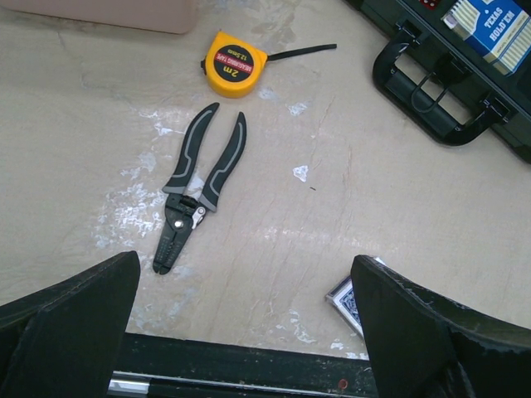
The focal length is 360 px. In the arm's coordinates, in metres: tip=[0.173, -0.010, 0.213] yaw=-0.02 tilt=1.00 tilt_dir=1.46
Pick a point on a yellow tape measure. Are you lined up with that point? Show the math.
Yellow tape measure: at (235, 62)
Going straight down, the gripper lands at: (223, 256)
Gap right in the image ≈ 0.006 m
Gap up in the image ≈ 0.192 m
Image right, in the arm's axes = (cos(yaw), sin(yaw)) = (cos(-0.02), sin(-0.02)) = (1.000, -0.020)
Image up, in the arm's axes = (-sin(yaw), cos(yaw)) = (0.020, 1.000)
Move = gap right × image right + gap up × image up = 0.006 × (1.000, -0.020) + 0.192 × (0.020, 1.000) = (0.010, 0.192) m
Goal = tip + move = (0.173, -0.010) + (0.010, 0.192) = (0.183, 0.182) m
Distance to move = √(0.010² + 0.192²) = 0.192 m
Lined up (within 0.02 m)? 0.192 ≥ 0.02, so no
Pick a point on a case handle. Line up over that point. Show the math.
Case handle: at (452, 133)
Going straight down, the gripper lands at: (223, 256)
Gap right in the image ≈ 0.243 m
Gap up in the image ≈ 0.133 m
Image right, in the arm's axes = (cos(yaw), sin(yaw)) = (cos(-0.02), sin(-0.02)) = (1.000, -0.020)
Image up, in the arm's axes = (-sin(yaw), cos(yaw)) = (0.020, 1.000)
Move = gap right × image right + gap up × image up = 0.243 × (1.000, -0.020) + 0.133 × (0.020, 1.000) = (0.246, 0.128) m
Goal = tip + move = (0.173, -0.010) + (0.246, 0.128) = (0.419, 0.118) m
Distance to move = √(0.246² + 0.128²) = 0.277 m
Lined up before moving (within 0.02 m)? 0.277 ≥ 0.02, so no
